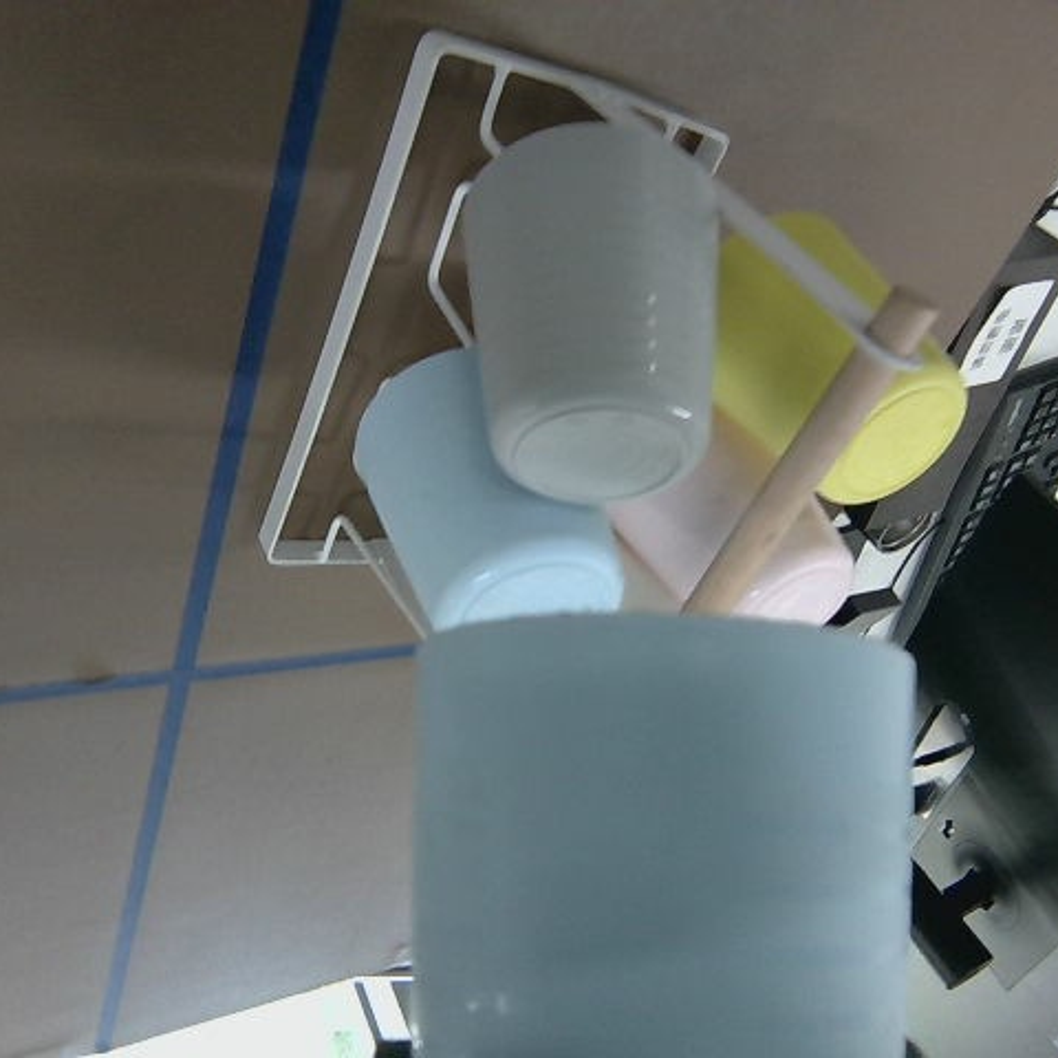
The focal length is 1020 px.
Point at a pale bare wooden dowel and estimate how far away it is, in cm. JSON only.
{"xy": [796, 474], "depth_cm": 28.4}
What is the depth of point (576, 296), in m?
0.260
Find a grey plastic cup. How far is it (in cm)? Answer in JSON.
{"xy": [585, 287], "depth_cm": 26.1}
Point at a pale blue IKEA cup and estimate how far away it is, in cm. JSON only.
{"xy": [666, 840], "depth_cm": 10.2}
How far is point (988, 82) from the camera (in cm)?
46.0
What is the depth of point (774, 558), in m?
0.349
